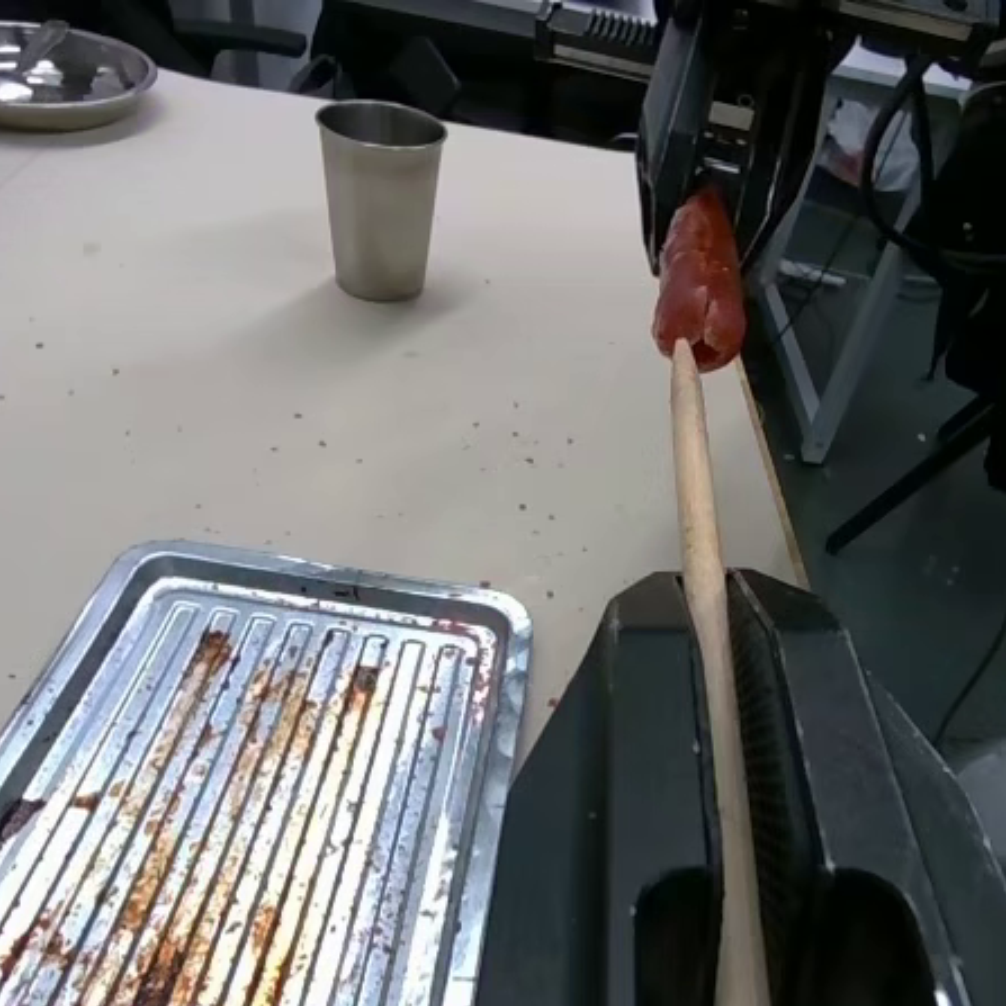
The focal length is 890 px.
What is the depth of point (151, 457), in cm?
33.8
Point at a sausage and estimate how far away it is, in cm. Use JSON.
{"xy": [698, 304], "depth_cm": 15.6}
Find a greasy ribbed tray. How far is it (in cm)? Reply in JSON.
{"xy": [214, 860], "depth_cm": 22.8}
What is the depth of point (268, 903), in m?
0.223
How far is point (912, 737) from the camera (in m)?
0.069
